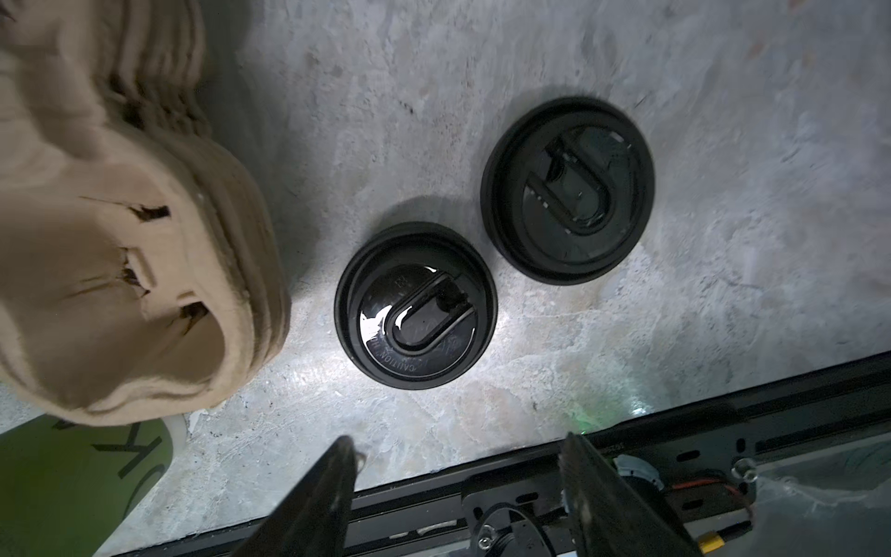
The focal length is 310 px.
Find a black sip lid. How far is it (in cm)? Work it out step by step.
Location: (416, 300)
Endpoints: (362, 248), (469, 367)
Span in pixels = sqrt((469 - 362)**2 + (367 - 248)**2) = 160 px
Physical span ~ 8.3 cm
Distance from the camera = focal length * physical span / span in pixels = 310 * 8.3 / 160 = 16.1 cm
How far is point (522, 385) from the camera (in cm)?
20.7
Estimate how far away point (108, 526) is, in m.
0.160
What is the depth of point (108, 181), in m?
0.115
